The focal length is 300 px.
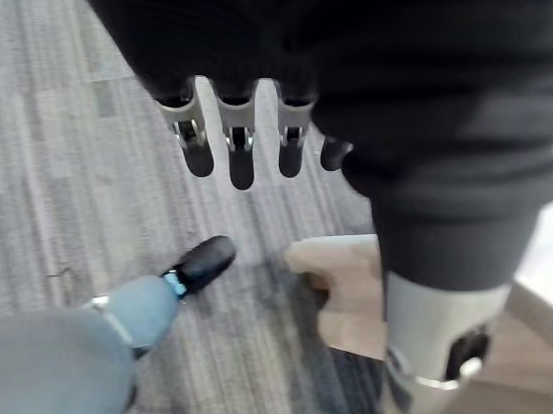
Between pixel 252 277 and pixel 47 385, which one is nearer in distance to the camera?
pixel 47 385

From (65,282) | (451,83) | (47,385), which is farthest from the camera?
(65,282)

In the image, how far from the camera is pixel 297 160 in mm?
171

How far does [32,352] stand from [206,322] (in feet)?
1.275

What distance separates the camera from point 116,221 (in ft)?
1.748

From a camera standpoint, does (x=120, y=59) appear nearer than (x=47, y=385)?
No

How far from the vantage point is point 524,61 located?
38 millimetres

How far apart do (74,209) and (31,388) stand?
0.455 meters

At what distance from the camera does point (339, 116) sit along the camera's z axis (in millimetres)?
56

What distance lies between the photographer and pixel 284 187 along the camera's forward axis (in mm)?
614

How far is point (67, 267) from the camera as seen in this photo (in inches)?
19.76

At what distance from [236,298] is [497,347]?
1.387 ft

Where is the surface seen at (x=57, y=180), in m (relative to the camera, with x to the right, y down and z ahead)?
(-0.386, -0.047, 0.528)

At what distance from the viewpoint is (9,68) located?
0.550 meters

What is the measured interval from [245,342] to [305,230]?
0.786 feet

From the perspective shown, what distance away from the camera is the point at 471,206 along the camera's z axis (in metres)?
0.050

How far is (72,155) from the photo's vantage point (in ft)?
1.775

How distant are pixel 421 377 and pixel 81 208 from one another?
1.937ft

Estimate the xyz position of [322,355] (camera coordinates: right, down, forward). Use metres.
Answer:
(0.089, 0.282, 0.555)

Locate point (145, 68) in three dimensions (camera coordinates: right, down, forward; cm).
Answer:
(-3.3, -3.5, 7.8)

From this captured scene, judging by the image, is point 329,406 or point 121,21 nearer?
point 121,21

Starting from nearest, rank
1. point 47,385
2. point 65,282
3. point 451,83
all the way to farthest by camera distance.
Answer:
point 451,83
point 47,385
point 65,282

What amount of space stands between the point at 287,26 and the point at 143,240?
548 millimetres
